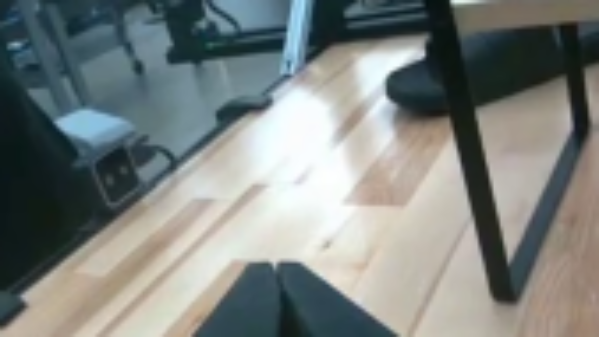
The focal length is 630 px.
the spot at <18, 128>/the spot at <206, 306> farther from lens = The spot at <18, 128>.
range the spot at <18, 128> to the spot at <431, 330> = 15.1 in.
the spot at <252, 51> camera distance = 36.3 in.
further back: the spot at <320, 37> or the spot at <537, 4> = The spot at <320, 37>.
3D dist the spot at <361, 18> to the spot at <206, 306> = 22.3 in.
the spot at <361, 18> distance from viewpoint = 33.1 in.
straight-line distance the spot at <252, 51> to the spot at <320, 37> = 5.1 in.
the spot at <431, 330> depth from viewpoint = 12.1 in.
